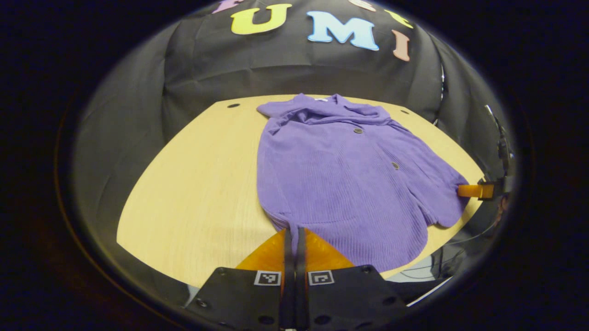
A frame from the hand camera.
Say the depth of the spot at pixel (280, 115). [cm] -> 39.4
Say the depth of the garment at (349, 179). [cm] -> 23.0
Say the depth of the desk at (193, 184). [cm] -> 23.8
